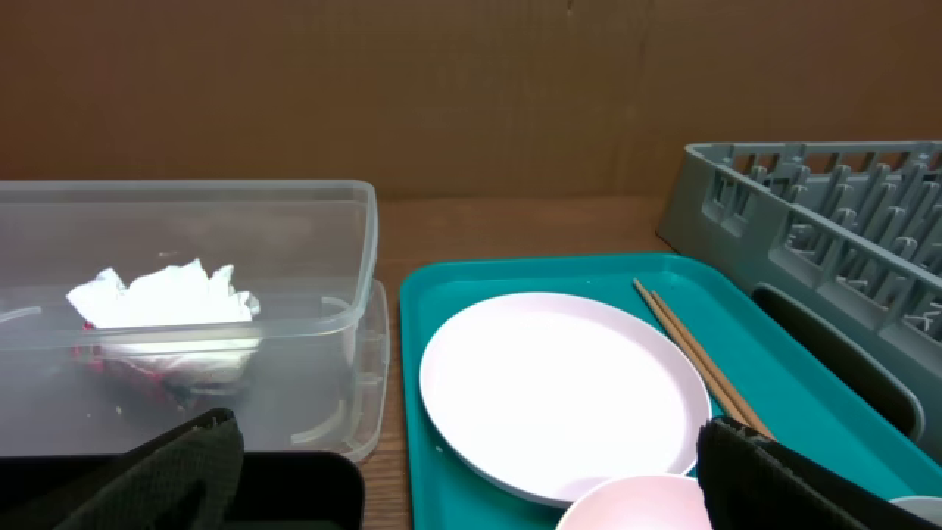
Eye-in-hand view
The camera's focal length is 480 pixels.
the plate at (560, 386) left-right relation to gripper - right
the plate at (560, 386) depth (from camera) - 13 inches
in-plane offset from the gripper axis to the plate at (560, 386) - right by 2 inches, down by 6 inches
